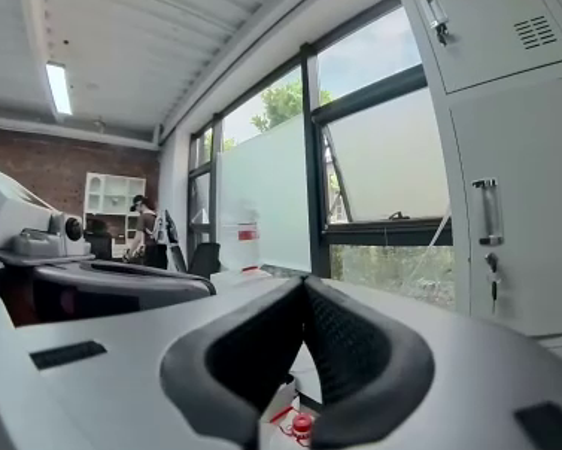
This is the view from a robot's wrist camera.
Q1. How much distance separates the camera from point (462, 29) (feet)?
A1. About 0.8 feet.

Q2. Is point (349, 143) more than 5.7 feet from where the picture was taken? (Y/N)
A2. N

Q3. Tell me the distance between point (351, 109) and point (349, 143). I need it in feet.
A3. 0.8 feet or so.

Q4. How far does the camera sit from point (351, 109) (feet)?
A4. Roughly 4.1 feet from the viewpoint.

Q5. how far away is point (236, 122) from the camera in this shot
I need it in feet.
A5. About 7.9 feet.

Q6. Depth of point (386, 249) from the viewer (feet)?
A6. That's 4.2 feet.

